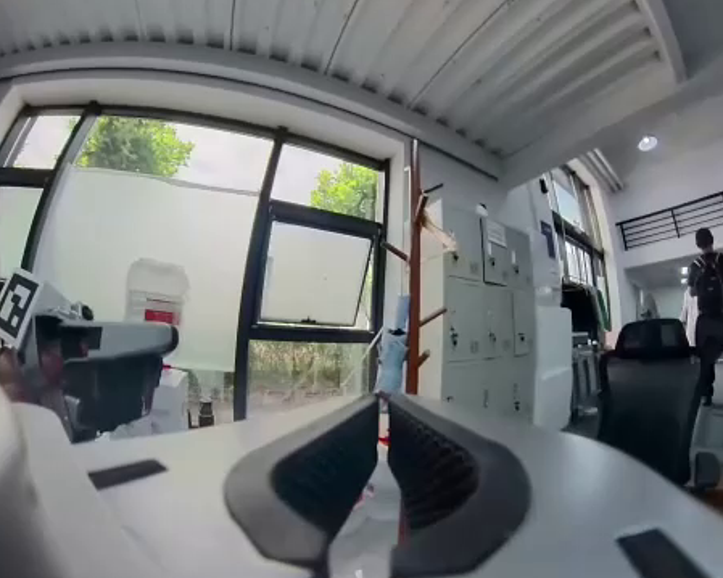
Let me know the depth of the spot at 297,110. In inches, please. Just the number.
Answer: 61.2
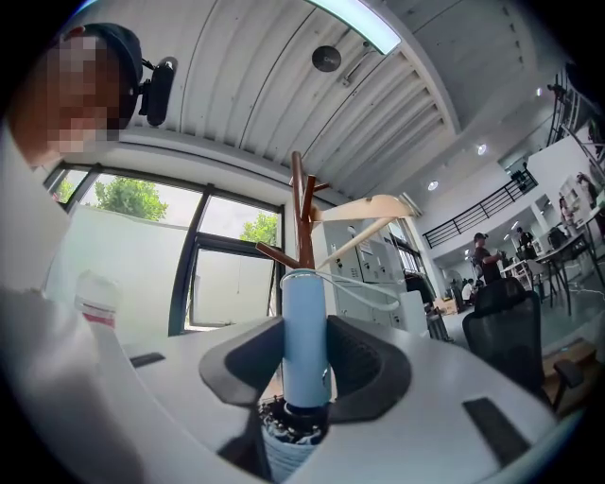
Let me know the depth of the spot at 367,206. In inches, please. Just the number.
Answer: 5.5
